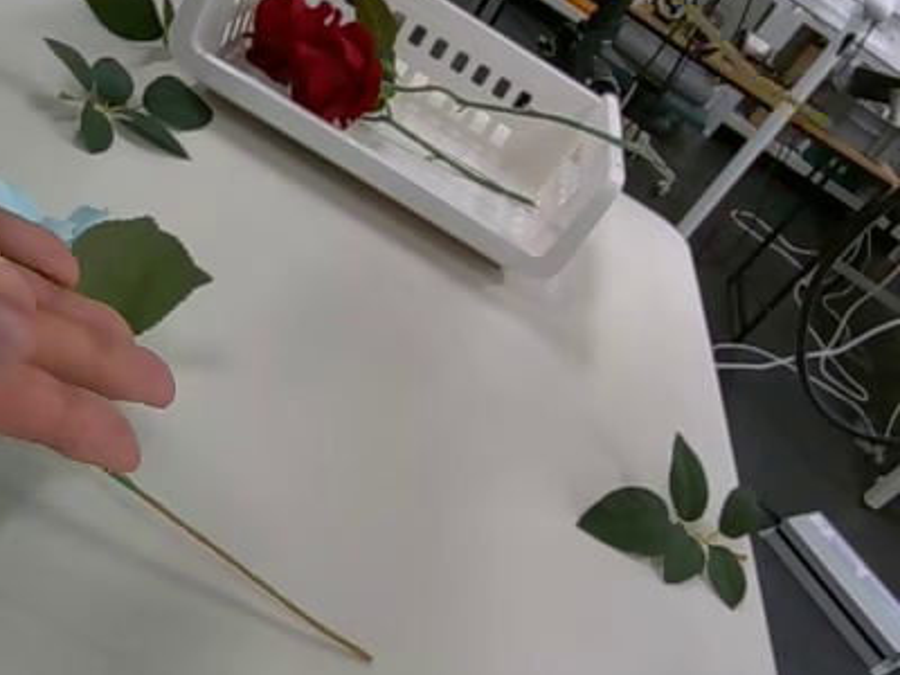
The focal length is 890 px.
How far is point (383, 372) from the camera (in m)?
0.561
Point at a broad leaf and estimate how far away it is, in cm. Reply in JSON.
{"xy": [129, 12], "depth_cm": 73.1}
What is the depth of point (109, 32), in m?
0.729
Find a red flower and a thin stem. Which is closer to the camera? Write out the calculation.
Red flower: pixel (336, 73), depth ≈ 75.6 cm
Thin stem: pixel (320, 626), depth ≈ 39.2 cm
Compare the depths: 39.2 < 75.6
Closer: thin stem
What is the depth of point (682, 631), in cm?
51.5
